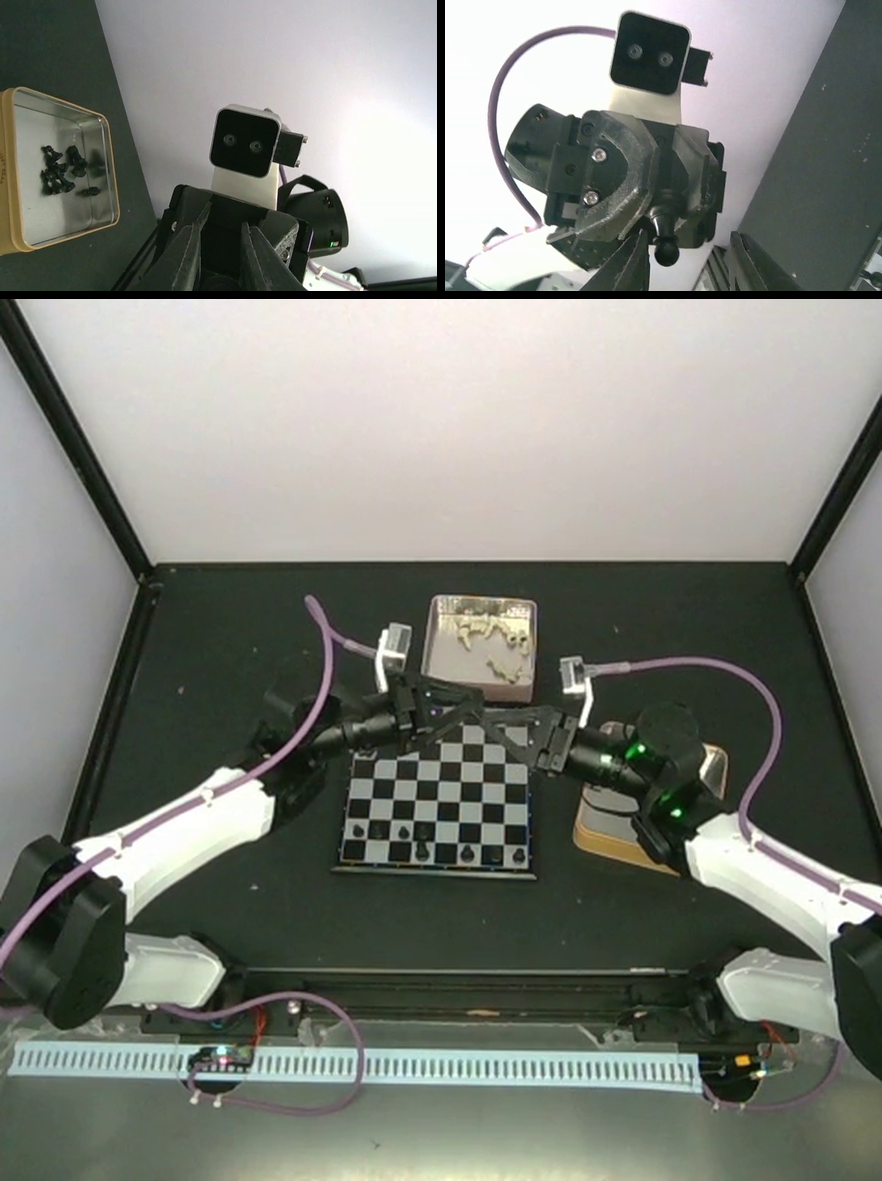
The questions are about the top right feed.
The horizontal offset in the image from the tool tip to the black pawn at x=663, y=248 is 0.8 cm left.
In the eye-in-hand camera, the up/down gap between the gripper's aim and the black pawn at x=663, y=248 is 0.3 cm up.
